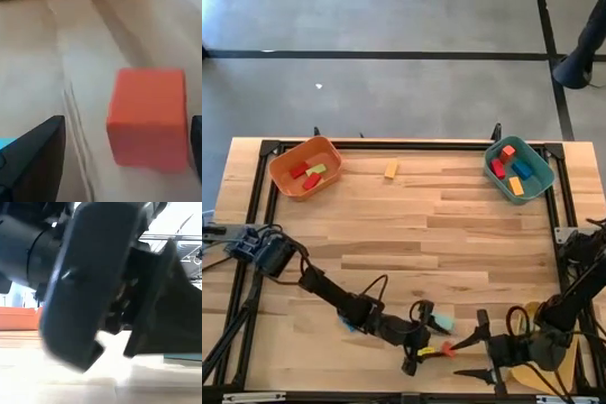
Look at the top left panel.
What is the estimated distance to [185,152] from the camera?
0.112m

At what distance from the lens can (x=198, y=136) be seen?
0.332ft

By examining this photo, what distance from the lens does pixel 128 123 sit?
10.6 centimetres

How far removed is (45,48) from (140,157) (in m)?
0.114

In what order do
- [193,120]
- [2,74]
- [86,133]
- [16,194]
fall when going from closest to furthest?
[16,194] < [193,120] < [86,133] < [2,74]

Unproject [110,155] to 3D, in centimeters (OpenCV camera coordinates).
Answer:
(0.4, 2.4, 13.2)

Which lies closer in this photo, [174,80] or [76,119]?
[174,80]

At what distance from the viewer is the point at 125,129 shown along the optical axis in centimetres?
10.8

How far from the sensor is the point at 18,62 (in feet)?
0.635

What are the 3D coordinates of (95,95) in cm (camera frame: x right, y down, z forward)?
(-0.3, -0.3, 15.9)

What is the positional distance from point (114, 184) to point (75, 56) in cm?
9.3

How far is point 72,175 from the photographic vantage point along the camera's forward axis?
0.420 ft

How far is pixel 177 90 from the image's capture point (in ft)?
0.367

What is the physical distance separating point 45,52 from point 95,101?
63mm

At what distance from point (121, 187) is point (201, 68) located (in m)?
0.082

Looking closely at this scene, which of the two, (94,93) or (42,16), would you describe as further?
(42,16)

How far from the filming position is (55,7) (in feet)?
0.793

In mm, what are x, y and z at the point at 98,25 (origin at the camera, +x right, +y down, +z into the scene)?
(-2, -55, 210)

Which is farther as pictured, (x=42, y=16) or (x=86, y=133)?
(x=42, y=16)

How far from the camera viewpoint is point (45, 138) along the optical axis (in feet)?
0.276

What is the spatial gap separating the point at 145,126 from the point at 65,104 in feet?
0.212

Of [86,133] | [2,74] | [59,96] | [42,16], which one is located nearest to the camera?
[86,133]

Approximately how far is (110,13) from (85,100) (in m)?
0.092
